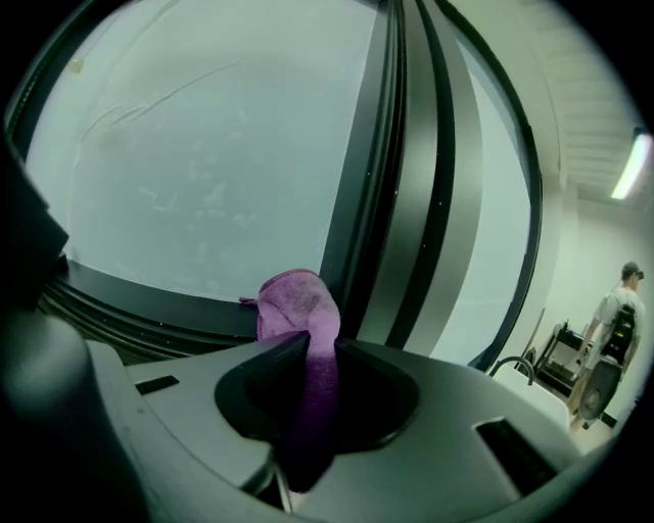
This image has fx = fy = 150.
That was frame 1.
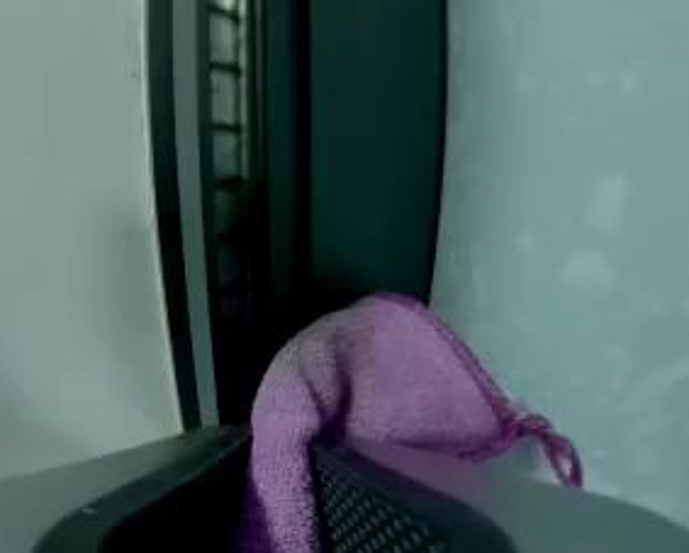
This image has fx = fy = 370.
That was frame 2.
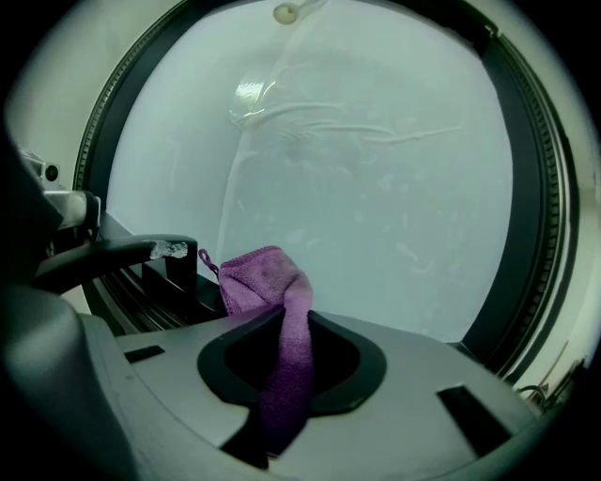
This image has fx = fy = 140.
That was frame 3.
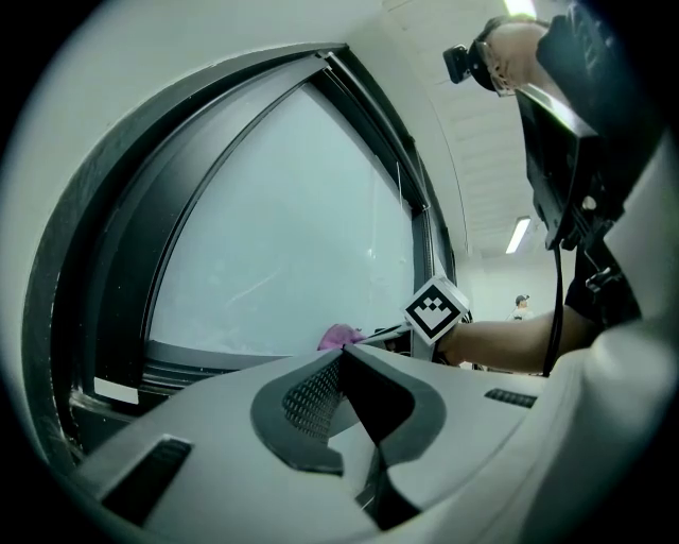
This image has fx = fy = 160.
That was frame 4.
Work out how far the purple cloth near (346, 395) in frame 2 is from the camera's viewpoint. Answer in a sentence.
The purple cloth near (346, 395) in frame 2 sits 11.2 cm from the camera.

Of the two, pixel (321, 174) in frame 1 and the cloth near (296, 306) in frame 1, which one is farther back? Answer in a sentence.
Between pixel (321, 174) in frame 1 and the cloth near (296, 306) in frame 1, the object deeper in the scene is pixel (321, 174) in frame 1.

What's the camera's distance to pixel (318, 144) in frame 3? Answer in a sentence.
Pixel (318, 144) in frame 3 sits 11.4 cm from the camera.

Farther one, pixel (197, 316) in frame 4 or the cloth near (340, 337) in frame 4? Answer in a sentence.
Of pixel (197, 316) in frame 4 and the cloth near (340, 337) in frame 4, the one sitting further away is the cloth near (340, 337) in frame 4.

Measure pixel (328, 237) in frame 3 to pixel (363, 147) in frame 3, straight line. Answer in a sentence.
Measured in 3D, the distance from pixel (328, 237) in frame 3 to pixel (363, 147) in frame 3 is 9.0 cm.

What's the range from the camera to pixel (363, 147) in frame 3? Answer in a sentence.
The estimated depth of pixel (363, 147) in frame 3 from the camera is 11.0 cm.

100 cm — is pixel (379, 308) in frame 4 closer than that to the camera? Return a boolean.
True

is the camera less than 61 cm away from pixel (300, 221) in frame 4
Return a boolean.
True

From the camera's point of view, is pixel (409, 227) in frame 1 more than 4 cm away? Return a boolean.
True

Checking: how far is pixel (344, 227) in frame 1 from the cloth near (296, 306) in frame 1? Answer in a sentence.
The direct distance between pixel (344, 227) in frame 1 and the cloth near (296, 306) in frame 1 works out to 7.3 cm.

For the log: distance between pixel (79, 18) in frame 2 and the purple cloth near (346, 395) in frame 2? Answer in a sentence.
The direct distance between pixel (79, 18) in frame 2 and the purple cloth near (346, 395) in frame 2 works out to 19.4 cm.

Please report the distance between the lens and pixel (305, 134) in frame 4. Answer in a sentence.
From the lens, pixel (305, 134) in frame 4 is about 29.7 cm away.

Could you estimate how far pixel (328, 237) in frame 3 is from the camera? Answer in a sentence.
Looking through the camera, pixel (328, 237) in frame 3 is about 12.6 cm away.

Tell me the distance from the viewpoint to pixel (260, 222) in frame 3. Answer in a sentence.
From where the picture was taken, pixel (260, 222) in frame 3 is about 13.0 cm away.

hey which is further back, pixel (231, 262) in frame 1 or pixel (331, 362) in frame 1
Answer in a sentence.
From the camera's viewpoint, the farther of pixel (231, 262) in frame 1 and pixel (331, 362) in frame 1 is pixel (231, 262) in frame 1.

